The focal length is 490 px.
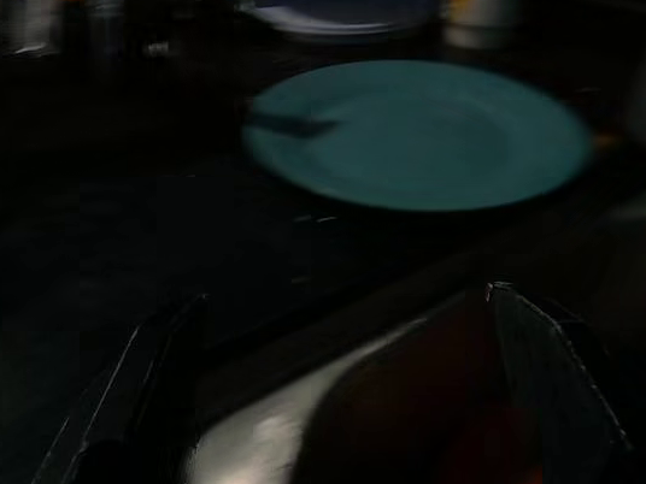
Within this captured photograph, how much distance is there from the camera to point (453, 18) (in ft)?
1.651

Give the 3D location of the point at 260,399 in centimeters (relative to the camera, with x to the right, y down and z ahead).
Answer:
(-2.6, 6.5, 20.3)

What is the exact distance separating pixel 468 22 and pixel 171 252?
40.2 cm

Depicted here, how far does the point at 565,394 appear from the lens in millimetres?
80

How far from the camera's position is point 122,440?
0.067 metres

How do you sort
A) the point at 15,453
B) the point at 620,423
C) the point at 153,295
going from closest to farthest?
the point at 620,423
the point at 15,453
the point at 153,295

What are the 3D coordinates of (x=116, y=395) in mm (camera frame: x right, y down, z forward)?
(-31, 23, 72)

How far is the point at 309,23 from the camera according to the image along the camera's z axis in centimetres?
50.8

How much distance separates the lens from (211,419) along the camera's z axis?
0.194 meters

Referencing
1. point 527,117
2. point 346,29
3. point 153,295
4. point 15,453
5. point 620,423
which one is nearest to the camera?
point 620,423

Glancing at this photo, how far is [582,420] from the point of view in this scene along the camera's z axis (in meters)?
0.075

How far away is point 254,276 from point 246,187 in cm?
7.8

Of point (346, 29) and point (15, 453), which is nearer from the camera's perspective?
point (15, 453)

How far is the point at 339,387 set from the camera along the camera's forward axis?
0.214 metres

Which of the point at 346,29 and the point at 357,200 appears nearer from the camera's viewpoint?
the point at 357,200

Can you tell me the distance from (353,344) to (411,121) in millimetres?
184

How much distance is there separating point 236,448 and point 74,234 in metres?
0.153

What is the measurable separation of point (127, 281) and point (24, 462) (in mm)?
96

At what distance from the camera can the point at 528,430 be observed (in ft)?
0.301

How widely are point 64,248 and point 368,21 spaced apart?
0.400m

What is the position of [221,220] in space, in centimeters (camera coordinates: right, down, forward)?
(-5.9, -1.2, 27.9)

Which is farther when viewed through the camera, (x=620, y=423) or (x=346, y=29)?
(x=346, y=29)

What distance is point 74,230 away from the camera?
270 mm
